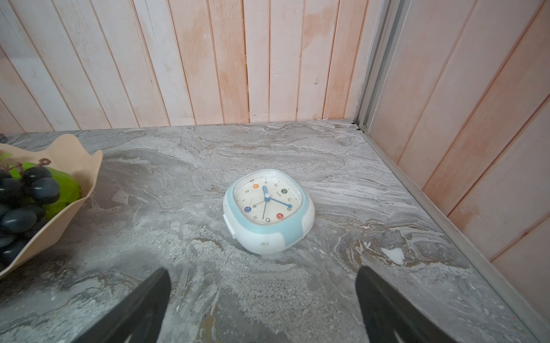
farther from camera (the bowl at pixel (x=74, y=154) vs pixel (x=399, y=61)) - pixel (x=399, y=61)
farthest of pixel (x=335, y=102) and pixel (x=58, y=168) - pixel (x=335, y=102)
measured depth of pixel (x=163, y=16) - 37.2 cm
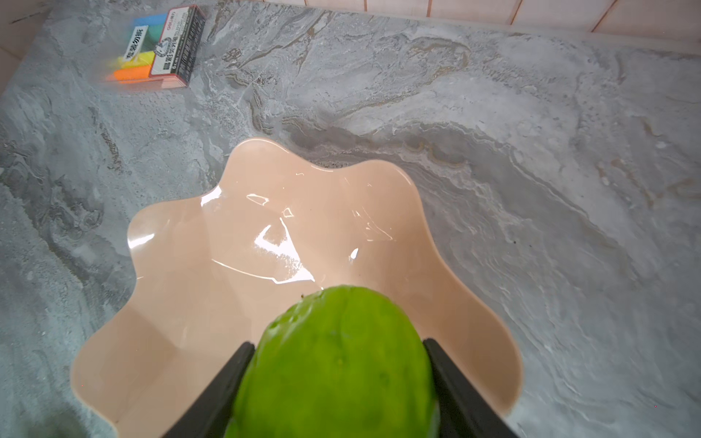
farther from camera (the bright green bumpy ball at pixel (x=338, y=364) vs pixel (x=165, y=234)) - pixel (x=165, y=234)
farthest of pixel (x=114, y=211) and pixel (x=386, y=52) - pixel (x=114, y=211)
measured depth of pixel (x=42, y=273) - 27.9 cm
